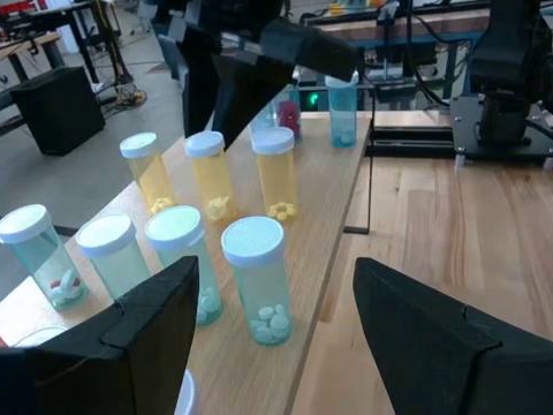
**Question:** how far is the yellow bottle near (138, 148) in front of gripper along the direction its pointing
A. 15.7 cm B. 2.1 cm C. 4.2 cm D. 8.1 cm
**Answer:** A

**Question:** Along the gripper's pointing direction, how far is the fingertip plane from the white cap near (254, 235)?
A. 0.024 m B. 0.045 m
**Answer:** B

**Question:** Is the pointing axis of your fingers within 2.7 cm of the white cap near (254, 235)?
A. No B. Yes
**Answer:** B

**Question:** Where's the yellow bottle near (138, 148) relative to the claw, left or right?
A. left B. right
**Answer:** A

